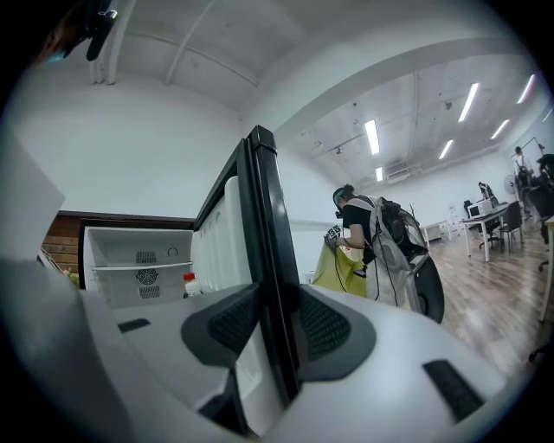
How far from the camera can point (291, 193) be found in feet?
6.50

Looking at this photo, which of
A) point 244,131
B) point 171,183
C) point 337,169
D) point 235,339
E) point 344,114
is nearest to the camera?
point 235,339

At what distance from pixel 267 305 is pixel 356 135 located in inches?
140.08

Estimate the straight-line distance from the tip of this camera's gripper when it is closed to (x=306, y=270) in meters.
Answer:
1.87

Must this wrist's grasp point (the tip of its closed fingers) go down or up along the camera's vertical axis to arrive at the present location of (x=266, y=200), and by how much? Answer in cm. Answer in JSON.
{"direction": "up", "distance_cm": 7.1}

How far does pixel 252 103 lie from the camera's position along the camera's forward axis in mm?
1383

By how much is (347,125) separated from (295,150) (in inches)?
48.21

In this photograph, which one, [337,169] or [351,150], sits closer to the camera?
[351,150]

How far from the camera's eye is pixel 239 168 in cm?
12.3

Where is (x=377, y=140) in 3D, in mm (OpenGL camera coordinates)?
(2150, 1749, -2178)

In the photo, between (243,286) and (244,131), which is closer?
(243,286)

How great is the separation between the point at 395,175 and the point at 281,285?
5.79 m

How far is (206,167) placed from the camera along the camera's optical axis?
3.512 ft

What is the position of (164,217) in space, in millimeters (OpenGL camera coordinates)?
(-410, 12, -384)

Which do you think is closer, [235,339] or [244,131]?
[235,339]

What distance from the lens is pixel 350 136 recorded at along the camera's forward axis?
2.44 m

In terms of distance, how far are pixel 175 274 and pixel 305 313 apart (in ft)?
2.10

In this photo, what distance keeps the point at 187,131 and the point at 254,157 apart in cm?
146.8

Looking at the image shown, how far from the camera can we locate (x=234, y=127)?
146.3cm

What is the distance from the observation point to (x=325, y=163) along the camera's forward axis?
3341mm

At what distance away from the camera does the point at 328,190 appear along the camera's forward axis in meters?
3.33

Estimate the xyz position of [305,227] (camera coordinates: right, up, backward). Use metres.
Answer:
(0.423, -0.101, -2.079)

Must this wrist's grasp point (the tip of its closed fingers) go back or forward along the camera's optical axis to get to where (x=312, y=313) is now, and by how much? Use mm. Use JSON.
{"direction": "back", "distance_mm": 24}

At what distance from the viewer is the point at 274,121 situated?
110.9cm

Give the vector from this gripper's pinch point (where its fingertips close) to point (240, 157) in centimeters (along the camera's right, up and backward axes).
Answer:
(-3.3, 11.8, -1.7)

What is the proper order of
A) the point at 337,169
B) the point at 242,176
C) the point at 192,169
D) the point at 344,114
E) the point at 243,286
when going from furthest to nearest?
the point at 337,169 > the point at 344,114 > the point at 192,169 > the point at 242,176 > the point at 243,286

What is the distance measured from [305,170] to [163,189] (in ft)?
8.19
